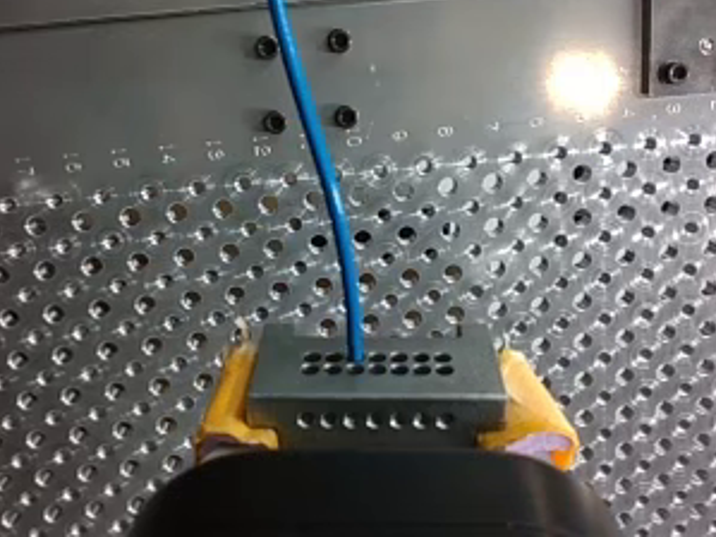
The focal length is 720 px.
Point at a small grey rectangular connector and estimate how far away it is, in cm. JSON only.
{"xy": [417, 399], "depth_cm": 11.4}
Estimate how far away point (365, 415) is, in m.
0.12
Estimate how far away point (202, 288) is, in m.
0.33
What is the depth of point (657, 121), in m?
0.32
